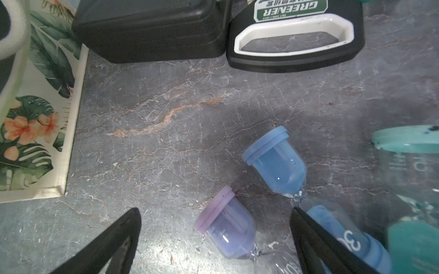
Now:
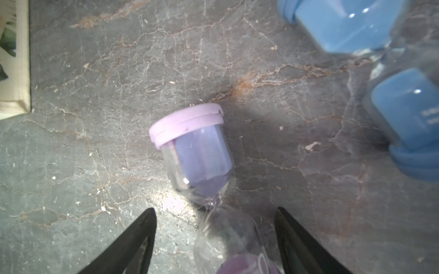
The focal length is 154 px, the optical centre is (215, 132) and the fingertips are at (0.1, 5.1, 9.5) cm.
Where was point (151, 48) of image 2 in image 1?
[164, 159]
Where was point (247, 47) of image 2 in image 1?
[227, 168]
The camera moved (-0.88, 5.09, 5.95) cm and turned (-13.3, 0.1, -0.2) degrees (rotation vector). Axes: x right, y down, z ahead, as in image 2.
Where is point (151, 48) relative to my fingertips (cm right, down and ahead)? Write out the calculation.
In image 1: (164, 159)
Lens distortion: small, but non-square pixels can throw off triangulation
Depth ≈ 12.7 cm
Right of the camera ≈ -5.3 cm
Down from the camera ≈ -6.5 cm
Offset = (right, down, depth) - fingertips = (-5.3, -6.5, 12.7) - (0.1, 5.1, 9.5) = (-5.4, -11.6, 3.2) cm
If I closed now, would that point be between the fingertips? no
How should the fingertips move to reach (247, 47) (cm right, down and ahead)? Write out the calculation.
In image 1: (227, 168)
Lens distortion: small, but non-square pixels can throw off triangulation
Depth ≈ 10.4 cm
Right of the camera ≈ 2.1 cm
Down from the camera ≈ -5.4 cm
Offset = (right, down, depth) - fingertips = (2.1, -5.4, 10.4) - (0.1, 5.1, 9.5) = (2.0, -10.5, 0.9) cm
If I closed now, would that point be between the fingertips? no
